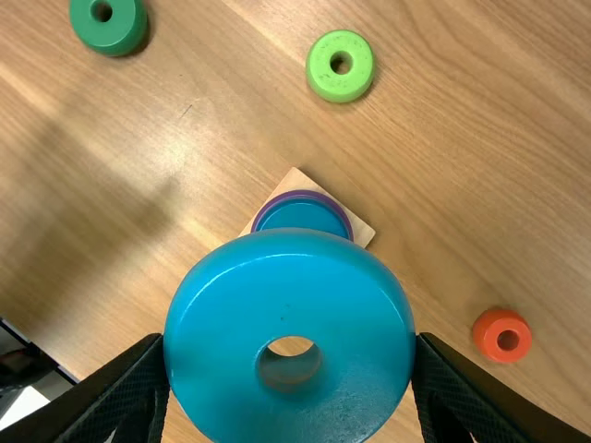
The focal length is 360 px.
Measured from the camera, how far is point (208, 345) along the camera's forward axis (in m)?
0.082

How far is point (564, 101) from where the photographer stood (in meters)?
0.282

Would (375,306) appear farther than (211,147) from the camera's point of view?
No

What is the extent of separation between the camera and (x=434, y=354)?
0.261ft

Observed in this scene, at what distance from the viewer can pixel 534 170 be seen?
288 millimetres

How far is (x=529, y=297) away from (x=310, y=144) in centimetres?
22.5

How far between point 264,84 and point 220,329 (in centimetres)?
25.2

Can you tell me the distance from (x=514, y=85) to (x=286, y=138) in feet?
0.612

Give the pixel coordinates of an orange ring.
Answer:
(485,335)

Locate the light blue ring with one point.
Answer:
(355, 368)

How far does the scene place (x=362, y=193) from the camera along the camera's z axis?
0.297 metres

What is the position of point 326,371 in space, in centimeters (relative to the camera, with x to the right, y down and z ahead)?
(0.9, 3.5, 8.5)

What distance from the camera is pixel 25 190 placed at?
1.019 ft

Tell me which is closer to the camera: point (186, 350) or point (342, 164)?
point (186, 350)

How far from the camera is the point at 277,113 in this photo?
294mm

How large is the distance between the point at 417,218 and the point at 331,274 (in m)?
0.239

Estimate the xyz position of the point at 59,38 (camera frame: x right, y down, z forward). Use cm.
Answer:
(-19.3, -15.5, 29.7)

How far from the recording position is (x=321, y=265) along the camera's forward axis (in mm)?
78

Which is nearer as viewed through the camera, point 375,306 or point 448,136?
point 375,306
